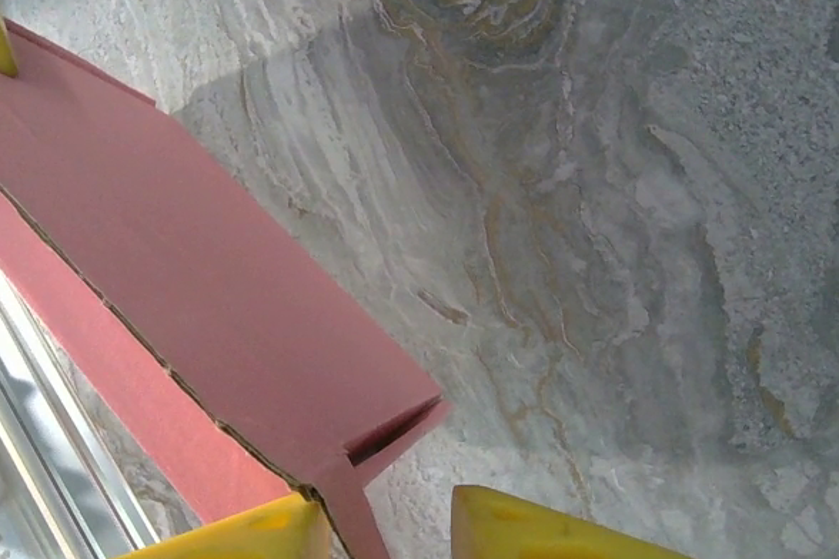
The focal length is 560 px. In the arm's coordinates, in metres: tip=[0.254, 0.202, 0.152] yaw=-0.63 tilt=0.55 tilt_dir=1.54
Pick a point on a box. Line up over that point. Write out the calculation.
Box: at (183, 275)
Spot straight below the gripper: (501, 389)
Offset right in the picture: about -0.055 m
Offset up in the picture: about 0.043 m
Picture right, in the arm's axes = (cos(yaw), sin(yaw)) = (cos(-0.63), sin(-0.63)) = (0.808, -0.589)
Picture up, in the arm's axes = (-sin(yaw), cos(yaw)) = (0.589, 0.808)
Move = offset right * picture right + offset up * picture up = -0.055 * (0.808, -0.589) + 0.043 * (0.589, 0.808) = (-0.019, 0.067) m
Target = tip + move = (0.254, 0.202) + (-0.019, 0.067) = (0.235, 0.269) m
Length of the move = sqrt((-0.019)^2 + 0.067^2) = 0.070 m
Lined up before the move (within 0.02 m)? 0.070 >= 0.02, so no
